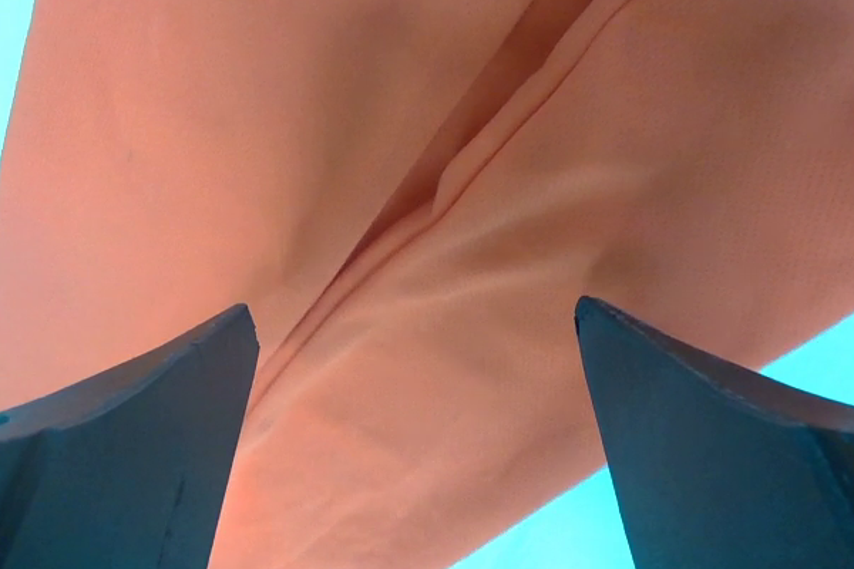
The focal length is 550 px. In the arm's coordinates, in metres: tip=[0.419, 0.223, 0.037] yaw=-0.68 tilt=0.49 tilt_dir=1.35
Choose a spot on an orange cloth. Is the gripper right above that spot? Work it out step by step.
Orange cloth: at (402, 125)
Where the gripper would land: (426, 289)
Gap right in the image ≈ -0.010 m
Gap up in the image ≈ 0.044 m
Image right, in the arm's axes = (cos(yaw), sin(yaw)) = (cos(-0.68), sin(-0.68)) = (0.778, -0.629)
Image up, in the arm's axes = (-sin(yaw), cos(yaw)) = (0.629, 0.778)
Move = gap right × image right + gap up × image up = -0.010 × (0.778, -0.629) + 0.044 × (0.629, 0.778) = (0.020, 0.041) m
Goal = tip + move = (0.419, 0.223) + (0.020, 0.041) = (0.439, 0.264) m
Length of the move = √(0.020² + 0.041²) = 0.046 m
Lined up (within 0.02 m)? 0.046 ≥ 0.02, so no
